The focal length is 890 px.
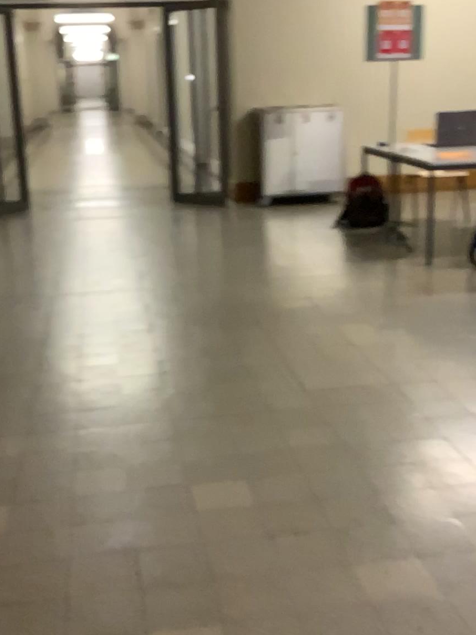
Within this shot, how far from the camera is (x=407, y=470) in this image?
3.12m

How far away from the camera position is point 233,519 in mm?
2799

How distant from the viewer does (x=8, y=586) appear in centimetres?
246

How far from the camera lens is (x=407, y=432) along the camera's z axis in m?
3.43

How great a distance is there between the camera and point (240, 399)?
12.5 feet

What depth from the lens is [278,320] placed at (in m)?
4.91

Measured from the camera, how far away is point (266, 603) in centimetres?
237

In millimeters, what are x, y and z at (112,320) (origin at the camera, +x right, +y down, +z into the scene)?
(-700, 17, 4946)

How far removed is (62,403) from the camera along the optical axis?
12.4 feet

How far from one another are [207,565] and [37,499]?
717 millimetres

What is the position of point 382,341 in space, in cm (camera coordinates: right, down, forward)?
(73, 12, 452)

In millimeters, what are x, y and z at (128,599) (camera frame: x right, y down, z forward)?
(-292, 751, 2392)

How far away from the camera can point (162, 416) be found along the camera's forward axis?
364cm
